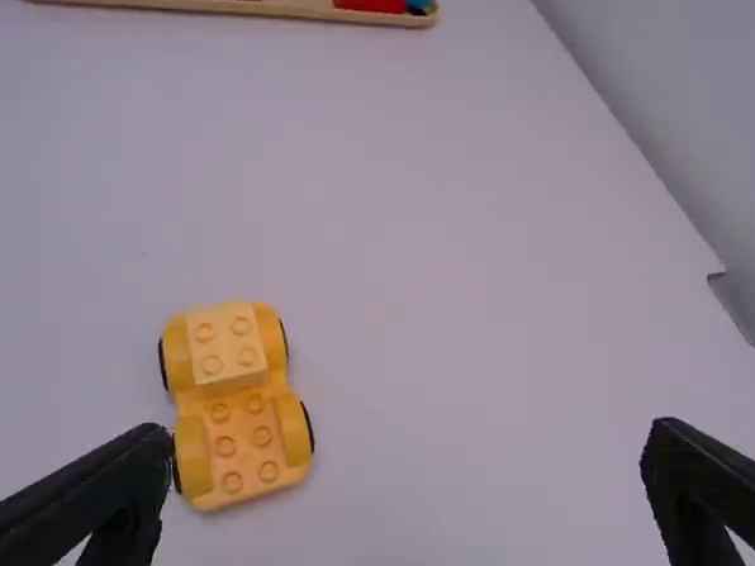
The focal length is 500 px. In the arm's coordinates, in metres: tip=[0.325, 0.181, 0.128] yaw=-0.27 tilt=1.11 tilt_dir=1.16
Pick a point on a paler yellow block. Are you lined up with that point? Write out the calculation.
Paler yellow block: at (243, 432)
Going straight down, the gripper lands at: (313, 558)
Gap right in the picture ≈ -0.040 m
Gap up in the picture ≈ 0.048 m
Picture right, in the arm's axes = (cos(yaw), sin(yaw)) = (cos(-0.27), sin(-0.27)) = (0.964, -0.267)
Picture up, in the arm's axes = (-sin(yaw), cos(yaw)) = (0.267, 0.964)
Move = gap right * picture right + gap up * picture up = -0.040 * (0.964, -0.267) + 0.048 * (0.267, 0.964) = (-0.026, 0.057) m
Goal = tip + move = (0.325, 0.181) + (-0.026, 0.057) = (0.299, 0.238) m
Length of the move = sqrt((-0.026)^2 + 0.057^2) = 0.063 m
Lined up (within 0.02 m)? 0.063 >= 0.02, so no
